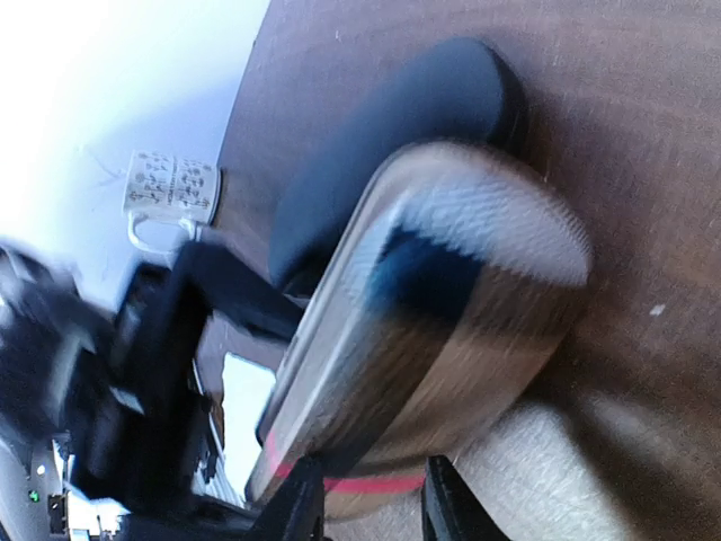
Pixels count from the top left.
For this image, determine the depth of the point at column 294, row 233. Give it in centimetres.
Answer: 18.3 centimetres
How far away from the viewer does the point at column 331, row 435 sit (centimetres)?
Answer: 8.9 centimetres
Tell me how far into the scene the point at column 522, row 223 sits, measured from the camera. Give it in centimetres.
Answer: 7.4 centimetres
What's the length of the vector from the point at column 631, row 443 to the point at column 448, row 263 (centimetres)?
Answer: 7.7 centimetres
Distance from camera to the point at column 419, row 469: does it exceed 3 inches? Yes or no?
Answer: yes
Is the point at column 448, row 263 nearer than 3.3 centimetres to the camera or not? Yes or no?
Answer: no
